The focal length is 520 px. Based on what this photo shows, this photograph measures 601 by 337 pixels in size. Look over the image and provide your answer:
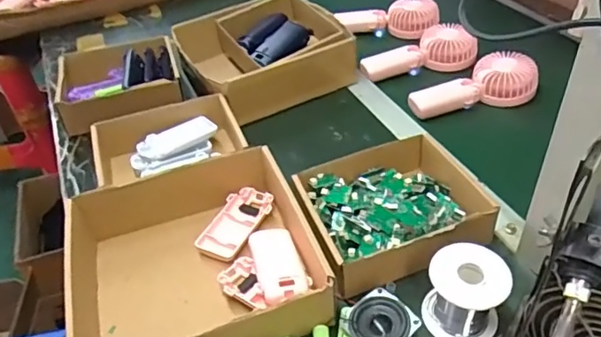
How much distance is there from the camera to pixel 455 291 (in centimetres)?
41.7

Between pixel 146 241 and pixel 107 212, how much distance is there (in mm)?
49

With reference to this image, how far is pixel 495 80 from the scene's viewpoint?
70.4 cm

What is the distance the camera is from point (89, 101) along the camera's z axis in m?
0.70

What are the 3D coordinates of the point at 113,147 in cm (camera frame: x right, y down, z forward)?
(-22.8, -2.6, 65.1)

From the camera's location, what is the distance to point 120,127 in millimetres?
652

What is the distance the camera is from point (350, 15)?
870 millimetres

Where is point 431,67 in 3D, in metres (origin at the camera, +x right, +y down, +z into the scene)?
(0.199, -0.153, 0.789)

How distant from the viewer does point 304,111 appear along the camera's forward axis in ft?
2.35

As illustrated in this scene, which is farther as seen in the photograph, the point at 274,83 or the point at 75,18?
the point at 75,18

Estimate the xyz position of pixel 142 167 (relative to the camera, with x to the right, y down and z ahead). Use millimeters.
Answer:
(-190, -1, 635)

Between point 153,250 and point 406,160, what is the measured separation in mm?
291

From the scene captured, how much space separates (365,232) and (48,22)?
2.463 feet

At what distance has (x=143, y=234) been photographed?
1.849 ft

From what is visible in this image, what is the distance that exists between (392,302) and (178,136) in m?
0.34

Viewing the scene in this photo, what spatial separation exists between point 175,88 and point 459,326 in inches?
18.81

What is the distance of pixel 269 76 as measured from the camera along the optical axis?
0.69 metres

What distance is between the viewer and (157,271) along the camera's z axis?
1.745 ft

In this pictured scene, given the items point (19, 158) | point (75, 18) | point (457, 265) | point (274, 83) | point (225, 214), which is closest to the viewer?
point (457, 265)

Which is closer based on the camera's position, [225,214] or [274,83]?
[225,214]

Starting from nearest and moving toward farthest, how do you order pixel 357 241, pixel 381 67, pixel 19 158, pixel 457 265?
1. pixel 457 265
2. pixel 357 241
3. pixel 381 67
4. pixel 19 158

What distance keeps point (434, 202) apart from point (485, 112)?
23.5 cm

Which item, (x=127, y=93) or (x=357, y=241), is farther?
(x=127, y=93)
